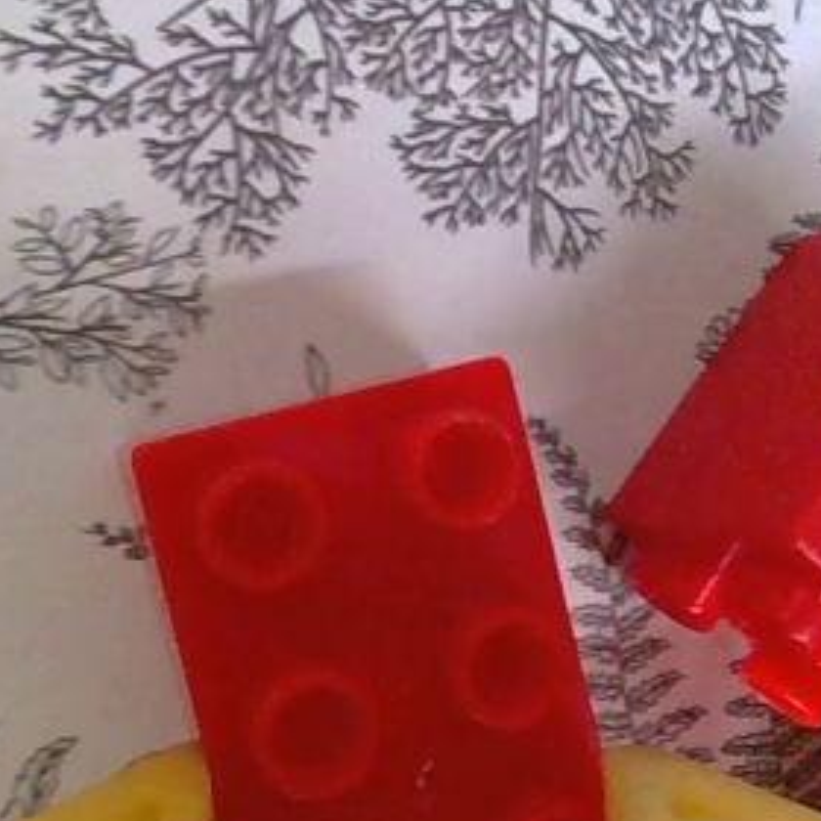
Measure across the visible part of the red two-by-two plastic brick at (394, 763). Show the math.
Physical size ≈ 3.0 cm
Edges: (214, 806), (591, 717)
Size in pixels = √((591 - 214)² + (806 - 717)²) = 387 px
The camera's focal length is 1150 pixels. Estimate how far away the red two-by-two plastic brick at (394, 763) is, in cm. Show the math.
Depth = focal length · physical size / size in pixels = 1150 · 3.0 / 387 = 8.9 cm
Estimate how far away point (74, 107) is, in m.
0.103
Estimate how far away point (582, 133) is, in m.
0.118
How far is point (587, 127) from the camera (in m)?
0.118
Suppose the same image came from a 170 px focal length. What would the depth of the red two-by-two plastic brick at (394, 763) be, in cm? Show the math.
Depth = focal length · physical size / size in pixels = 170 · 3.0 / 387 = 1.3 cm
